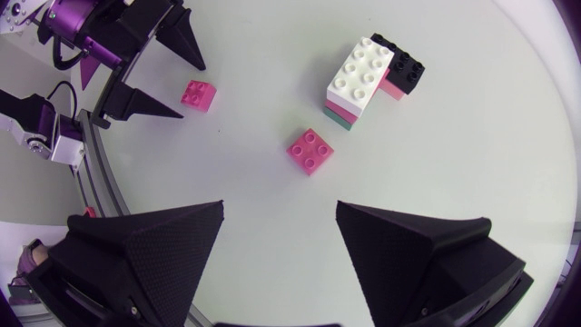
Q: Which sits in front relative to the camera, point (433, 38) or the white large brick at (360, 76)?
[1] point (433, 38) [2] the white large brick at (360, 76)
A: [2] the white large brick at (360, 76)
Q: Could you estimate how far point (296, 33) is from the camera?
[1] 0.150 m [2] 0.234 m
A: [2] 0.234 m
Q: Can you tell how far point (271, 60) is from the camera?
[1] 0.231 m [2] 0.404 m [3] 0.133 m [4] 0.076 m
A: [1] 0.231 m
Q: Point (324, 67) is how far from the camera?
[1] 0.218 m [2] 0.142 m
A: [1] 0.218 m
